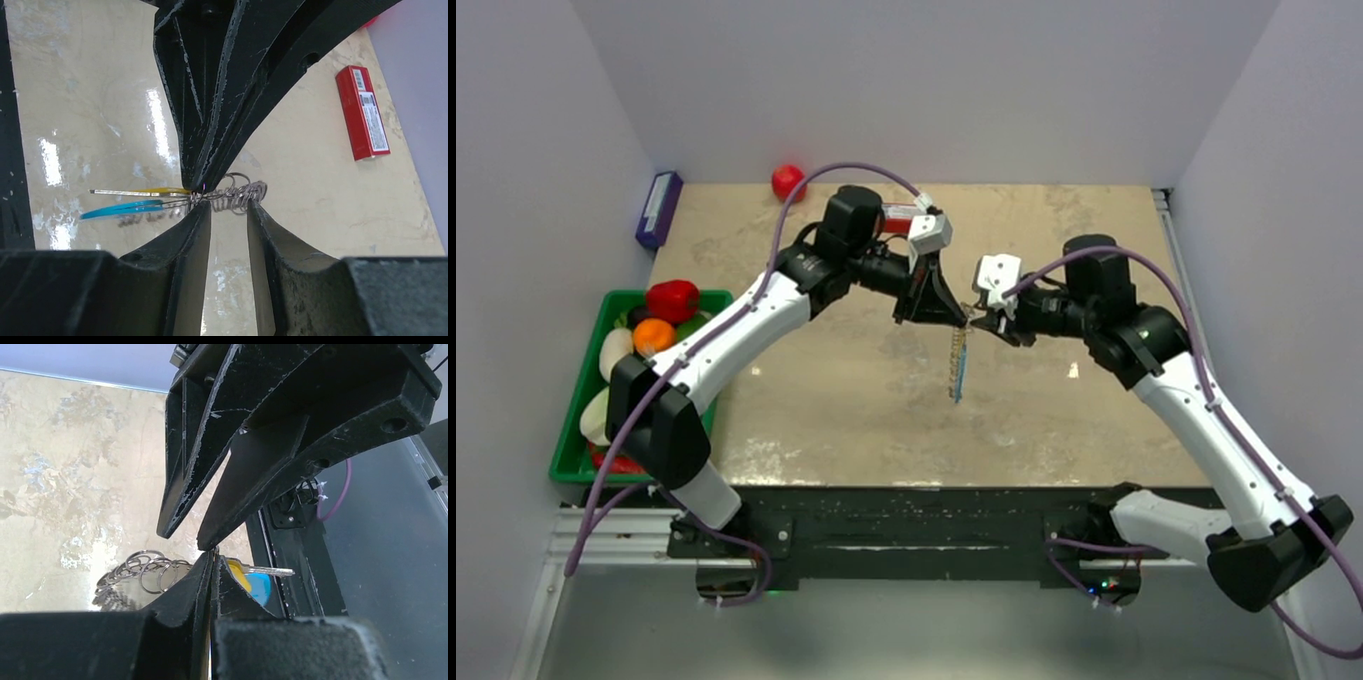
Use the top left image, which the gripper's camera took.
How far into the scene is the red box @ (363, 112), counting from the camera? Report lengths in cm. 51.9 cm.
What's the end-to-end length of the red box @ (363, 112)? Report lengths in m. 0.186 m.
